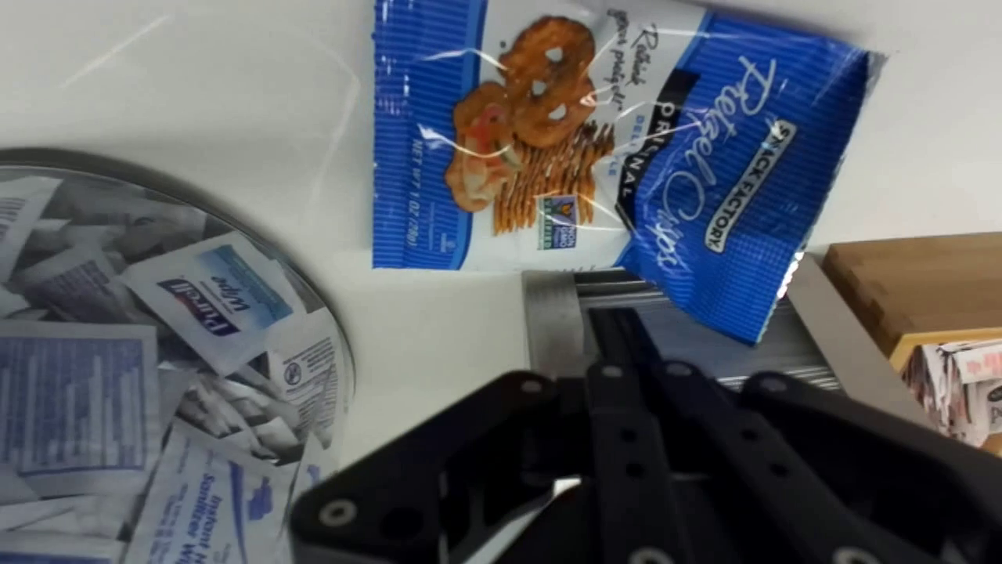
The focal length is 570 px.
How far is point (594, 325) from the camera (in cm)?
15.4
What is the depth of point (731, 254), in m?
0.218
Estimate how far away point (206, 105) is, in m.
0.217
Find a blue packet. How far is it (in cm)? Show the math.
Pixel: (610, 135)
Edges: (375, 104), (827, 195)
Size in the image = sqrt((827 - 375)^2 + (195 - 104)^2) = 461 px
Actual size: about 16.1 cm
Depth = focal length * actual size / size in the image = 570 * 16.1 / 461 = 19.9 cm
